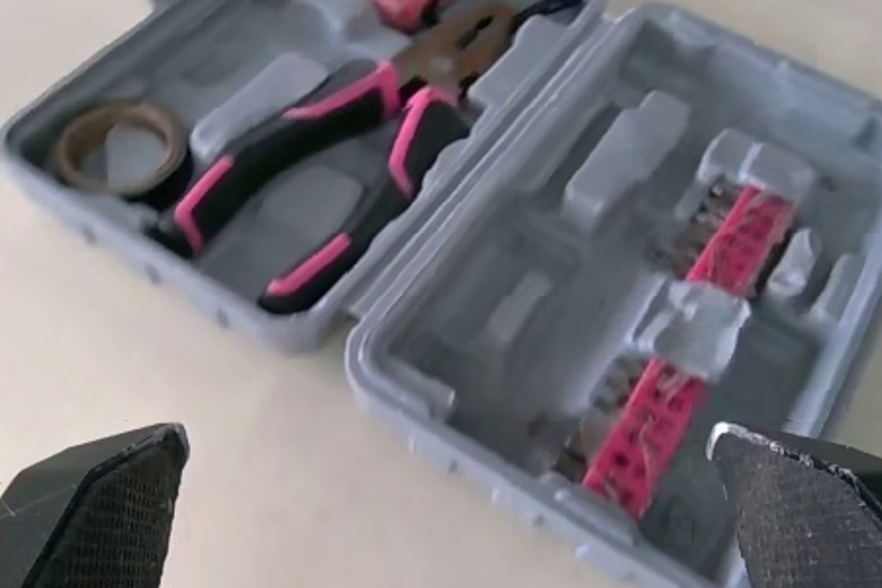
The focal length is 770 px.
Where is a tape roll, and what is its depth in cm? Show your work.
Position in the image: (163, 185)
Opposite edges: (62, 133), (191, 165)
Apparent size = √((191 − 62)² + (165 − 133)²) = 133 px
Actual size ≈ 4.2 cm
Depth = focal length × actual size / apparent size = 770 × 4.2 / 133 = 24.3 cm
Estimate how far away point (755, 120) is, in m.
0.279
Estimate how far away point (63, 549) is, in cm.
6.7
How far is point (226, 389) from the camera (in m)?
0.219
